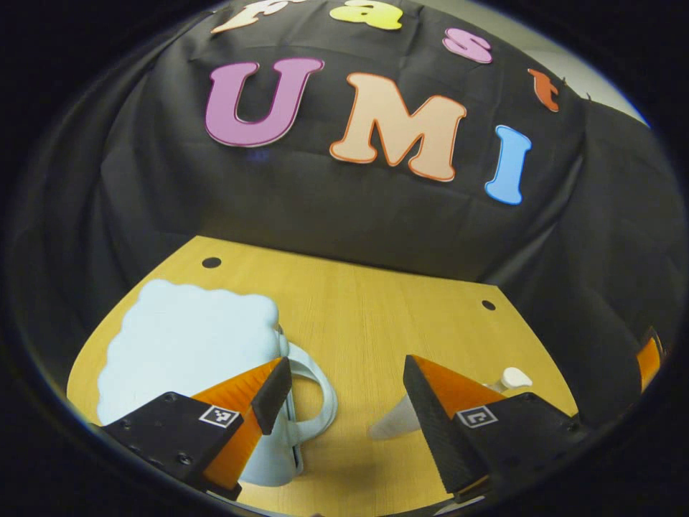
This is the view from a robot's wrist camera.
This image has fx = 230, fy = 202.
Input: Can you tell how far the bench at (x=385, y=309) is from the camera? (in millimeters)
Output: 534 mm
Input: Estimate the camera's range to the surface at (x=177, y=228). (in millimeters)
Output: 623 mm
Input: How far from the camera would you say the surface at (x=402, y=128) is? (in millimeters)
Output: 493 mm
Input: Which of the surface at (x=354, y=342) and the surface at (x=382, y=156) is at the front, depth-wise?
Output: the surface at (x=354, y=342)
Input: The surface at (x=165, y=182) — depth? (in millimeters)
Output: 532 mm
